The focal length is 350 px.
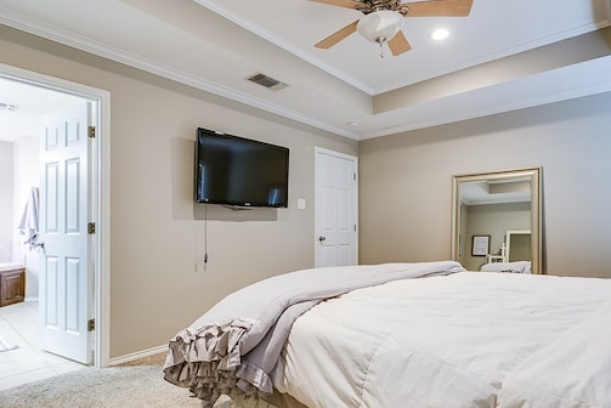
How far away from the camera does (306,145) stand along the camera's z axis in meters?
4.28

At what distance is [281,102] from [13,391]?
3.19m

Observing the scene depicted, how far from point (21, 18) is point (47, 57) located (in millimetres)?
234

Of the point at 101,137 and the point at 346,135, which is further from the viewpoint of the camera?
the point at 346,135

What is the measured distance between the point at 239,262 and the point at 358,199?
209 centimetres

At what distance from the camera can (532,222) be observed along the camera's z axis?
135 inches

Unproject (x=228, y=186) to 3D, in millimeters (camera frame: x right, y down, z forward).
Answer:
(-708, -157, 3313)

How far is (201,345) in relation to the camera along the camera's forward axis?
1.31 meters

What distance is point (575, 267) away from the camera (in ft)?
10.5

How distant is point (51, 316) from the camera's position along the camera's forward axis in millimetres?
2966

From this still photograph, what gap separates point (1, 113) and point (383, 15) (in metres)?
4.77

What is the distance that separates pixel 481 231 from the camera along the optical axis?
3784 millimetres

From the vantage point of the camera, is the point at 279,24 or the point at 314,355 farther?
the point at 279,24

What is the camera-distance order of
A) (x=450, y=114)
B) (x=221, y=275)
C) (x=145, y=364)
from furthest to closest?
(x=450, y=114) > (x=221, y=275) > (x=145, y=364)

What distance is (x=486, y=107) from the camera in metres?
3.75

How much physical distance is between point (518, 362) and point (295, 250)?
3.35 m

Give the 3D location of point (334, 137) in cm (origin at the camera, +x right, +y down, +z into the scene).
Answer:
(40, -86, 465)

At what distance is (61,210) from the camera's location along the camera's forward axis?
2925 mm

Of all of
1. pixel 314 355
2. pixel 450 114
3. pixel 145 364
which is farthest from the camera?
pixel 450 114

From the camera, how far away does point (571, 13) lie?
258 centimetres

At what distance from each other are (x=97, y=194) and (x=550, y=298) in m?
2.90

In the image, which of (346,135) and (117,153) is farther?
(346,135)

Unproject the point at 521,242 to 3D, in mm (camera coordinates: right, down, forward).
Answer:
(2255, 401, 3492)
